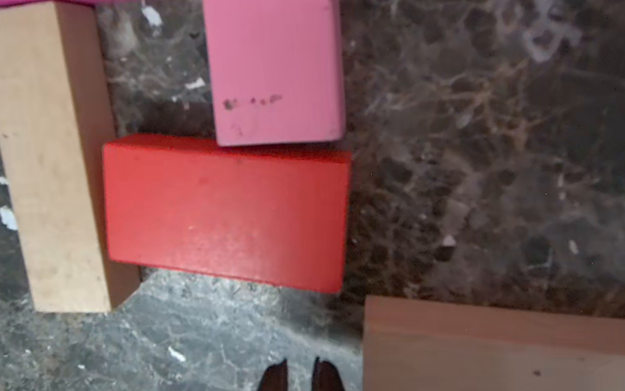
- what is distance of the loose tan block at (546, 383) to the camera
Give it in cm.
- Approximately 9.8 cm
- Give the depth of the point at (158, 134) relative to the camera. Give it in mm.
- Approximately 111 mm
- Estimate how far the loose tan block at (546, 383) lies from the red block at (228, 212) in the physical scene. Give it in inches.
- Approximately 3.1 in
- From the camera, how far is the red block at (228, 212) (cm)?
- Approximately 9.7 cm
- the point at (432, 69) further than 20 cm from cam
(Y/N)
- N
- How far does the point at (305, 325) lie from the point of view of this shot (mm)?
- Approximately 120 mm
